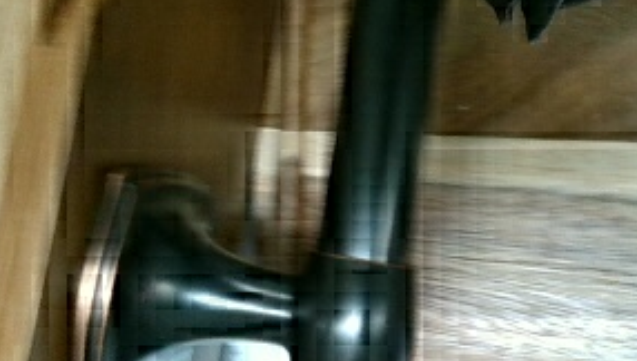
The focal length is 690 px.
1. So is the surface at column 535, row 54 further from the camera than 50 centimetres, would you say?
no
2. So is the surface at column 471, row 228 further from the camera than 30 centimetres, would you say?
no
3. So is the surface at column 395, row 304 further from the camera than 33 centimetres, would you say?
no
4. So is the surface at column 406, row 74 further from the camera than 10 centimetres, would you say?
yes
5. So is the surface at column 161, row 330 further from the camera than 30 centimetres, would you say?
no
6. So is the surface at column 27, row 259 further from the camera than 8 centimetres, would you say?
yes
